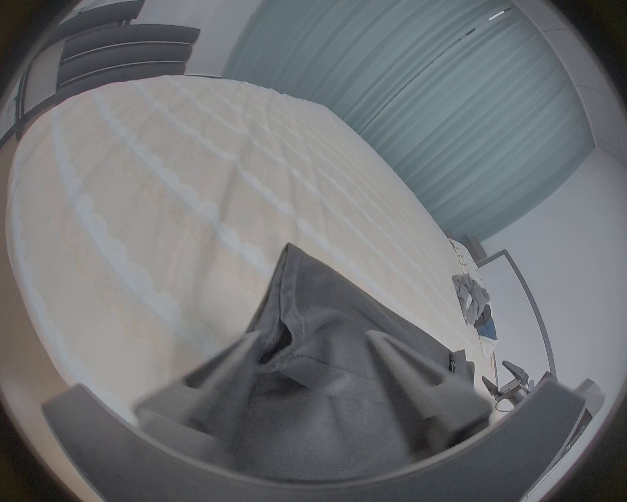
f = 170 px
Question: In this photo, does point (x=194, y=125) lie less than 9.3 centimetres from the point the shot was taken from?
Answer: No

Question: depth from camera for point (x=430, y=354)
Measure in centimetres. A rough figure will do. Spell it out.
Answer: Twenty centimetres

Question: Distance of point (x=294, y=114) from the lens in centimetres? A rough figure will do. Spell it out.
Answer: Forty-three centimetres

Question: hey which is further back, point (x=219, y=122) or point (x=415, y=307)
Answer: Point (x=415, y=307)

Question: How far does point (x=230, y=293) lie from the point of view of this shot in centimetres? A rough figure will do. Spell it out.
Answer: Twelve centimetres

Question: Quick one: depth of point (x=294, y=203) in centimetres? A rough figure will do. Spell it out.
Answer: Twenty-one centimetres

